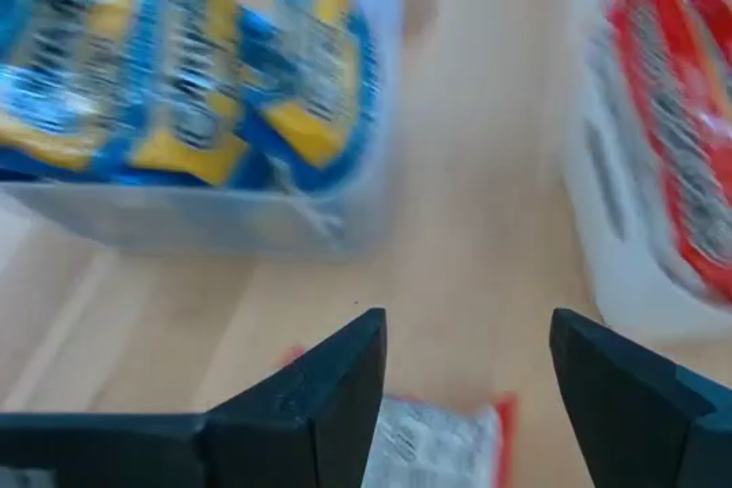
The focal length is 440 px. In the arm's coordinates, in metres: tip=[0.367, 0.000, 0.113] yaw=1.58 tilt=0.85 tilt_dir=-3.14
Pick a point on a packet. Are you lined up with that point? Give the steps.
Packet: pixel (437, 437)
Going straight down, the gripper lands at: (449, 403)
Error right in the picture: about -0.006 m
Error up in the picture: about -0.018 m
Picture right, in the arm's axes = (cos(yaw), sin(yaw)) = (cos(1.58), sin(1.58)) = (-0.009, 1.000)
Picture up, in the arm's axes = (-sin(yaw), cos(yaw)) = (-1.000, -0.009)
Move = error right * picture right + error up * picture up = -0.006 * (-0.009, 1.000) + (-0.018) * (-1.000, -0.009) = (0.018, -0.006) m
New position = tip + move = (0.367, 0.000) + (0.018, -0.006) = (0.385, -0.006) m
Length of the move = sqrt(0.018^2 + (-0.006)^2) = 0.019 m
Lined up (within 0.02 m)? 0.019 < 0.02, so yes
